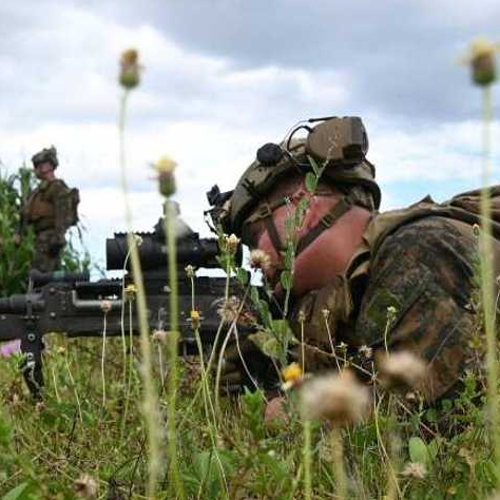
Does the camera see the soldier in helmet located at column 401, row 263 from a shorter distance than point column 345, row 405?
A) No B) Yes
A)

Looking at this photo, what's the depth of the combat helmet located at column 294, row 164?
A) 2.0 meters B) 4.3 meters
A)

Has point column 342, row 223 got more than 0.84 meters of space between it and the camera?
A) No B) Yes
B)

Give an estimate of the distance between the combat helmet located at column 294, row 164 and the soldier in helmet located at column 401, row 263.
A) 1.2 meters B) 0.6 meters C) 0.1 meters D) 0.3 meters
D)

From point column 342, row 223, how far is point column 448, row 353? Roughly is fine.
0.3 meters.

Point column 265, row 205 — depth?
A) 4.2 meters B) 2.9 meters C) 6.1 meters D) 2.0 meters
D)

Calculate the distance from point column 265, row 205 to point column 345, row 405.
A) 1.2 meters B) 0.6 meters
A)

